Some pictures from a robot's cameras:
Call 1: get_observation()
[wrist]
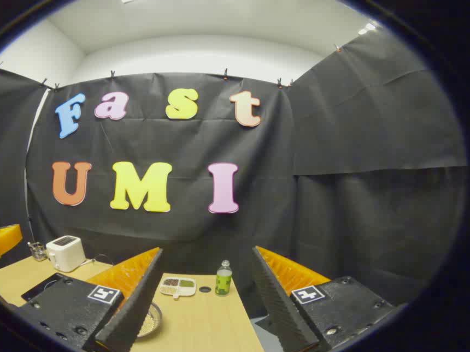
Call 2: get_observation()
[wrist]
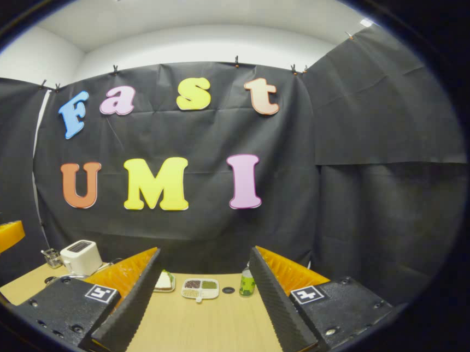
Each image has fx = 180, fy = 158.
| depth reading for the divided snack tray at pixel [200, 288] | 596 mm |
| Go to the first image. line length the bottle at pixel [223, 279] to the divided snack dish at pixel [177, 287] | 232 mm |
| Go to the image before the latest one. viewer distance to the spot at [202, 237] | 910 mm |
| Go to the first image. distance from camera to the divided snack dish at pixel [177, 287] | 597 mm |
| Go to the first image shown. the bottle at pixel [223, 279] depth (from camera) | 567 mm |
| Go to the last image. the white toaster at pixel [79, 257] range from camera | 472 mm |
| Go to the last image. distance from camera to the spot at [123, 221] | 774 mm |
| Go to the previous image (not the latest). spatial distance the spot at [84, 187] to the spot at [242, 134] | 1007 mm |
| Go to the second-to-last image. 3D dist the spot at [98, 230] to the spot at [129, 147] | 581 mm |
